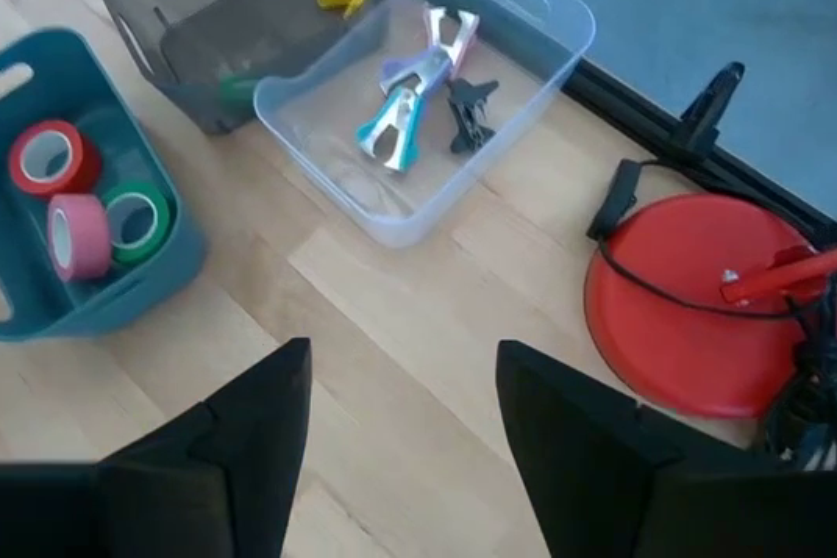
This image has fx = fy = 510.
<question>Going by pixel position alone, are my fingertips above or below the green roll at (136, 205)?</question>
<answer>In the photo, the fingertips are below the green roll at (136, 205).</answer>
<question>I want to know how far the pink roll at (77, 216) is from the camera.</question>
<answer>346 millimeters or so.</answer>
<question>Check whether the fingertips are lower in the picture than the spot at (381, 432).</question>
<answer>No.</answer>
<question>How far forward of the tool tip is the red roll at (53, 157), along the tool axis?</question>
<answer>315 millimeters in the pointing direction.</answer>
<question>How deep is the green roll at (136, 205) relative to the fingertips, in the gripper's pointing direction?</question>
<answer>Roughly 289 millimeters.</answer>
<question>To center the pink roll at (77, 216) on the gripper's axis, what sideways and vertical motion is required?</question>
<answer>To line the gripper up with the pink roll at (77, 216) in its own frame, it should move 206 millimeters to the left and 28 millimeters down.</answer>
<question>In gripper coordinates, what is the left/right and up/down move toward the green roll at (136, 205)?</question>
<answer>It's 185 millimeters to the left and 31 millimeters down in the gripper's frame.</answer>
